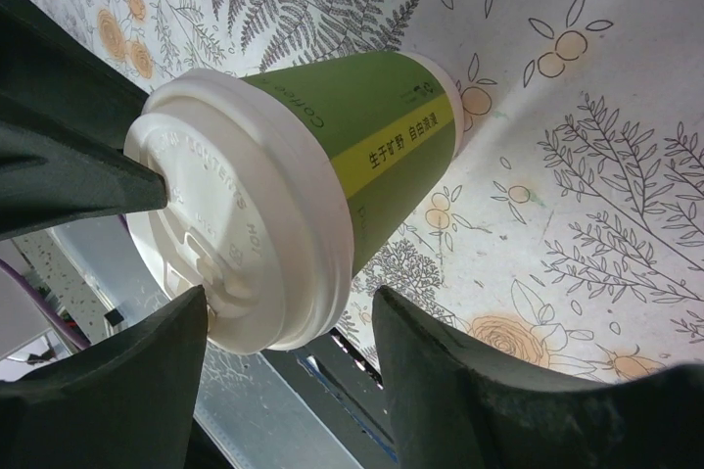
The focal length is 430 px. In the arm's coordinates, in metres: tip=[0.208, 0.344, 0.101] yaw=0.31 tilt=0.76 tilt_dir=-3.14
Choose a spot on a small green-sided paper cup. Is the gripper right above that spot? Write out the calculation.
Small green-sided paper cup: at (373, 102)
Spot straight below the gripper: (290, 290)
Error right in the picture ≈ 0.003 m
Error up in the picture ≈ 0.058 m
Picture right, in the arm's axes = (cos(yaw), sin(yaw)) = (cos(0.31), sin(0.31)) = (0.952, 0.305)
Picture up, in the arm's axes = (-sin(yaw), cos(yaw)) = (-0.305, 0.952)
Move = error right * picture right + error up * picture up = 0.003 * (0.952, 0.305) + 0.058 * (-0.305, 0.952) = (-0.015, 0.056) m
Target = tip + move = (0.208, 0.344) + (-0.015, 0.056) = (0.193, 0.400) m
Distance to move = sqrt((-0.015)^2 + 0.056^2) = 0.058 m
Lined up (within 0.02 m)? 0.058 >= 0.02, so no
